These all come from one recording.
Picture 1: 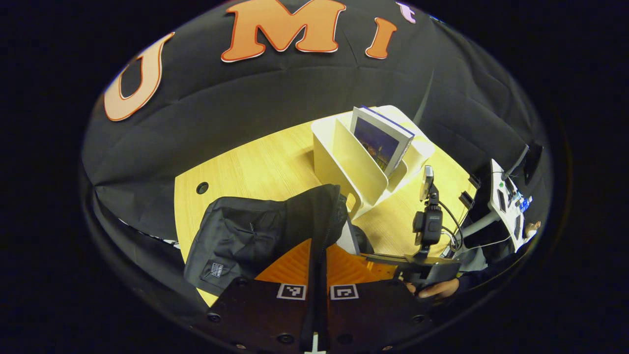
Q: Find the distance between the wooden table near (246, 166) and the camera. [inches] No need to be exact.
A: About 21 inches
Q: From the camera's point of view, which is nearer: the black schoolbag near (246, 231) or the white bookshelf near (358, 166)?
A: The black schoolbag
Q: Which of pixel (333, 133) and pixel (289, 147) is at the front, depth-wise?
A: Pixel (333, 133)
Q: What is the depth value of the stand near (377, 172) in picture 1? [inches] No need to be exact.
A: About 14 inches
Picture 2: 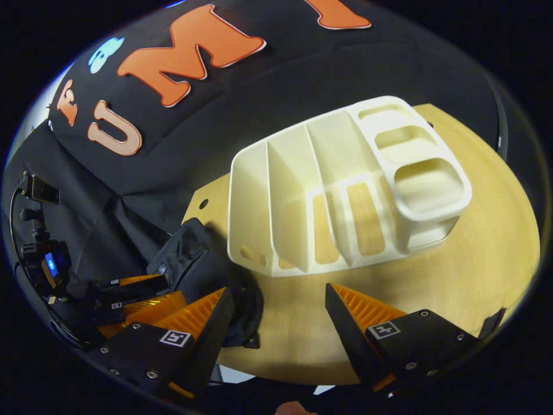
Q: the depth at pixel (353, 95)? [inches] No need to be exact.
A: About 16 inches
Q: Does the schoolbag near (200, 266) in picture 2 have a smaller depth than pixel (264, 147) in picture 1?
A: Yes
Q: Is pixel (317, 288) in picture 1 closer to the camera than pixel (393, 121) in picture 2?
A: Yes
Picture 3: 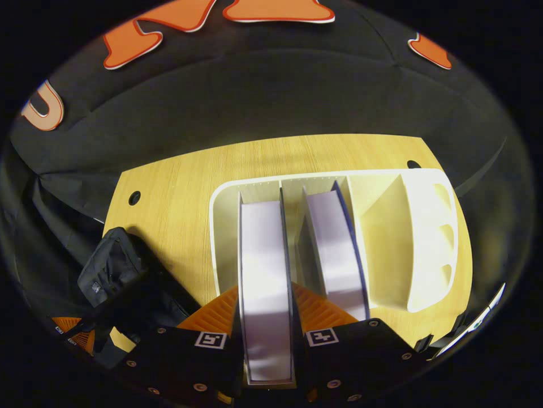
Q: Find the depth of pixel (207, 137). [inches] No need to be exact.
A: About 17 inches
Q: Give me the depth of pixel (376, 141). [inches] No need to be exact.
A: About 18 inches
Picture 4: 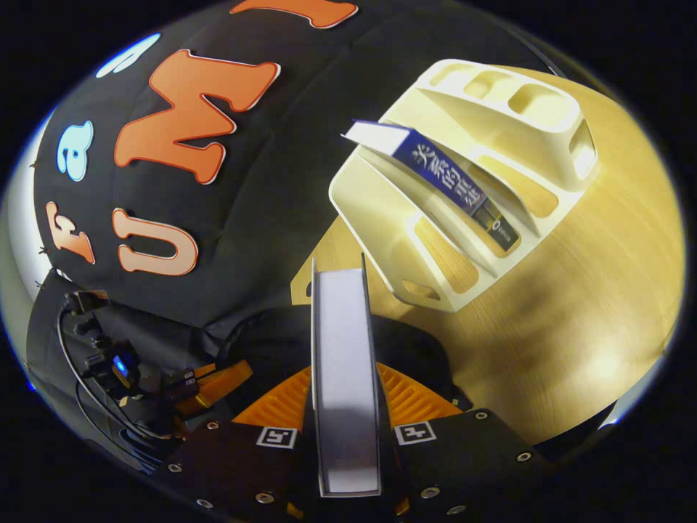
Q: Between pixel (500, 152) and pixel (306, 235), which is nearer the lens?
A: Pixel (500, 152)
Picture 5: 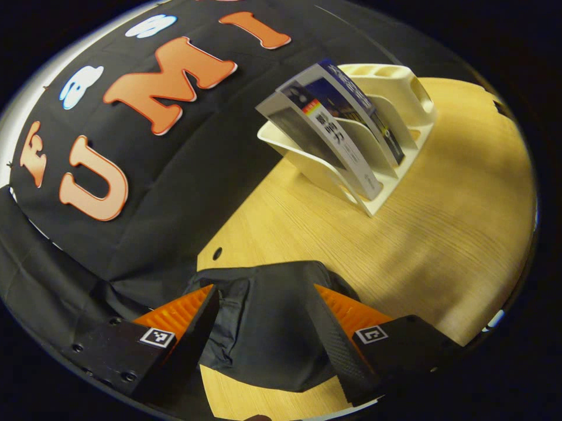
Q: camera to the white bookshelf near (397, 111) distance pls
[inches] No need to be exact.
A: About 9 inches
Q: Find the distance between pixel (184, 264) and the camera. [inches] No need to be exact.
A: About 30 inches
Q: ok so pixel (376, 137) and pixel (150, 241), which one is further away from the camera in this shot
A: Pixel (150, 241)
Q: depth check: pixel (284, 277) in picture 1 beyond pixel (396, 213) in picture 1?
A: No
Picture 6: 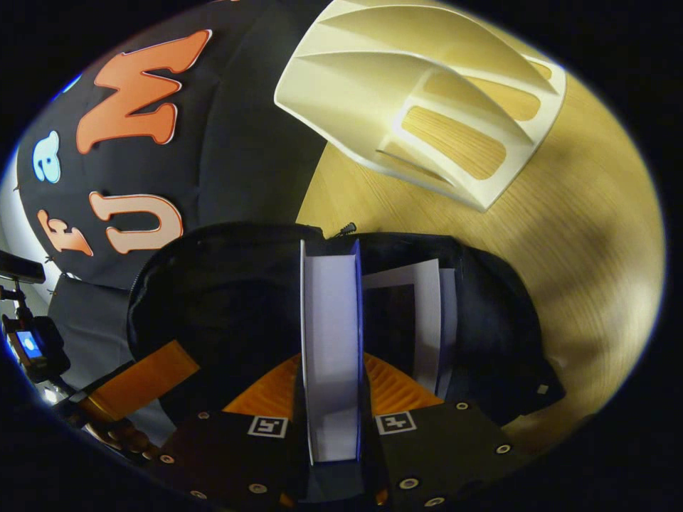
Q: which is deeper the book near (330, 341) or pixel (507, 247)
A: Pixel (507, 247)
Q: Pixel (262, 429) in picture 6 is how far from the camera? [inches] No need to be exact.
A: About 2 inches
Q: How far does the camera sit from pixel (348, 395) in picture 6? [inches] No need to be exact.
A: About 4 inches
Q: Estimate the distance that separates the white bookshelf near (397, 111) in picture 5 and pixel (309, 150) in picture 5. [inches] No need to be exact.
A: About 8 inches
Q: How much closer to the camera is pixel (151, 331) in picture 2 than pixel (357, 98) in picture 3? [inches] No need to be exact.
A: 10 inches
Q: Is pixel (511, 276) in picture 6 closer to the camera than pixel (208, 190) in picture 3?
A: Yes
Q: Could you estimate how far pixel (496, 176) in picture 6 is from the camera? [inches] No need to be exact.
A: About 6 inches
